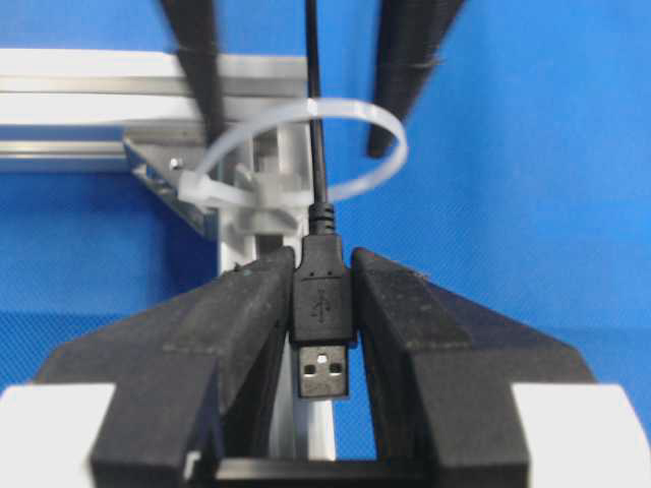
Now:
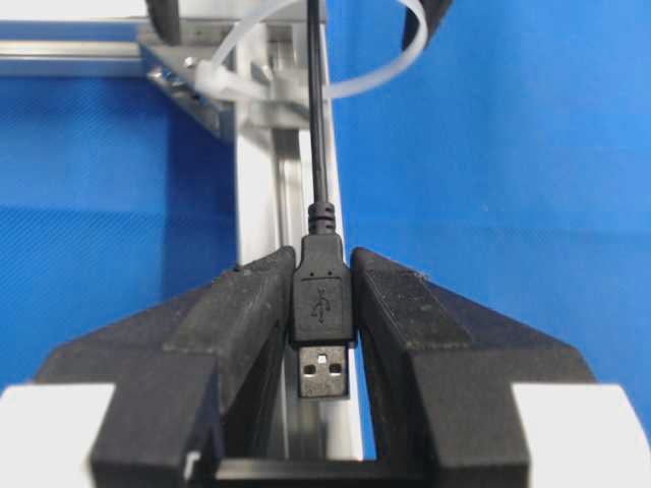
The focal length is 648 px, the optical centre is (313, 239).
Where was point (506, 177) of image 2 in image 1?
[490, 271]
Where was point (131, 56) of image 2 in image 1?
[116, 153]
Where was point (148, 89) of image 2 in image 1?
[132, 186]
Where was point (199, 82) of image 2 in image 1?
[183, 192]
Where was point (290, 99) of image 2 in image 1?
[274, 205]
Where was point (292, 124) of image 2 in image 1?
[276, 230]
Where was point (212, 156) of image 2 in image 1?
[196, 253]
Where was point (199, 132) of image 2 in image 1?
[184, 229]
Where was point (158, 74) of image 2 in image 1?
[142, 171]
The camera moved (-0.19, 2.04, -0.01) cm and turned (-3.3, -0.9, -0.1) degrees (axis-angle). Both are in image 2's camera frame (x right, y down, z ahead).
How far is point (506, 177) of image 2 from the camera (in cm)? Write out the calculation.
Match in image 1: (490, 271)
Lens distortion: small
Without the rotation = (490, 271) rotated by (3.3, 0.9, 0.1) degrees = (501, 234)
Shift in y = 234 - 177 = 57 px
Pixels from centre = 234 - 239 = -5 px
Depth = (focal length × move down - pixels from centre × move ahead) / shift = (648 × 2.04 - (-5) × (-0.01)) / 57 = (1321.92 - 0.05) / 57 = 1321.87 / 57 = 23.2 cm
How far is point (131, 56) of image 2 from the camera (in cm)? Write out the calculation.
Match in image 1: (116, 153)
Lens distortion: small
Without the rotation = (116, 153) rotated by (3.3, 0.9, 0.1) degrees = (125, 115)
Shift in y = 115 - 56 = 59 px
Pixels from centre = 115 - 239 = -124 px
Depth = (focal length × move down - pixels from centre × move ahead) / shift = (648 × 2.04 - (-124) × (-0.01)) / 59 = (1321.92 - 1.24) / 59 = 1320.68 / 59 = 22.4 cm
